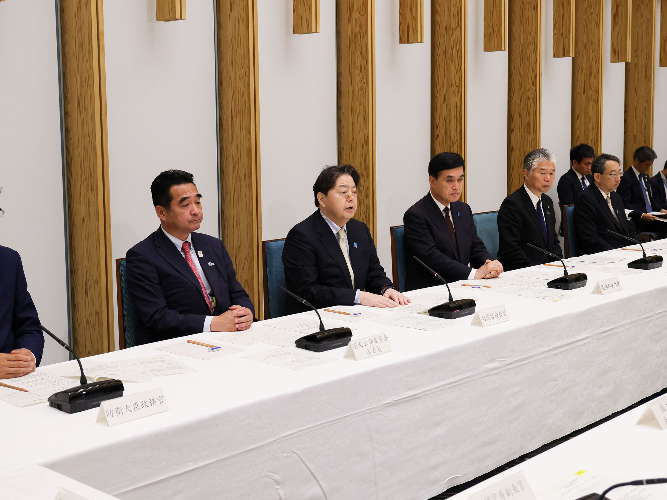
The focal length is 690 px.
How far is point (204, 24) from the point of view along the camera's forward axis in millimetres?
4095

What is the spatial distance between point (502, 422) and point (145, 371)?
1.18 metres

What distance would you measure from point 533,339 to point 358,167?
256cm

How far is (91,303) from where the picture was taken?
3557 mm

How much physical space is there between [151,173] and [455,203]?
174cm

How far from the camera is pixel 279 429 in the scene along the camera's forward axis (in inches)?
69.1

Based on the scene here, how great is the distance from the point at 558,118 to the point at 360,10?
2.94 m

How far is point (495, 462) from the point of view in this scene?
230 centimetres

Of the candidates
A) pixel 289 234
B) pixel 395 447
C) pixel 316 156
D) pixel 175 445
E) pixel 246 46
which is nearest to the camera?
pixel 175 445

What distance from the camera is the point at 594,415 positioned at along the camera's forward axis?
2.68 metres

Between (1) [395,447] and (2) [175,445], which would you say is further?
(1) [395,447]

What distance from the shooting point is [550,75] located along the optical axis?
262 inches

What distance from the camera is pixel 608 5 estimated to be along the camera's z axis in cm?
720

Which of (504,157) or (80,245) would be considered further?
(504,157)

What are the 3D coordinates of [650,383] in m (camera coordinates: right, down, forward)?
(1.36, 0.57, 3.00)

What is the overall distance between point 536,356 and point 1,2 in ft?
9.60

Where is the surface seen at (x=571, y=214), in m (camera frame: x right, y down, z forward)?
(1.70, -0.25, 4.99)

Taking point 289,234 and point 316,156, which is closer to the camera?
point 289,234

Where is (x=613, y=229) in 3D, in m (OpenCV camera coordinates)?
(1.99, -0.15, 4.99)

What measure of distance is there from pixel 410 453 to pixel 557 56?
534cm

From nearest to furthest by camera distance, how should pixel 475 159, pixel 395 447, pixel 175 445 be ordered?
pixel 175 445 < pixel 395 447 < pixel 475 159

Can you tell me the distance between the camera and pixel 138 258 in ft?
8.87

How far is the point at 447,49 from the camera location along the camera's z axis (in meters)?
5.42
